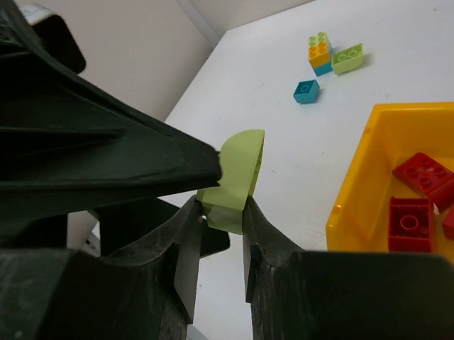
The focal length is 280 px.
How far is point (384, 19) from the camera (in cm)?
46.3
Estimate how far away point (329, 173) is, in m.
0.361
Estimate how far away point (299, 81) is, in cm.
50.6
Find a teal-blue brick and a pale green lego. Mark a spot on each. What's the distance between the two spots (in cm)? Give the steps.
Teal-blue brick: pixel (306, 92), depth ≈ 45.0 cm
Pale green lego: pixel (349, 59), depth ≈ 42.6 cm
Offset across the image ≈ 7.5 cm
Depth offset = 45.0 − 42.6 = 2.4 cm
Distance = √(offset across the image² + depth offset²) = √(7.5² + 2.4²) = 7.9 cm
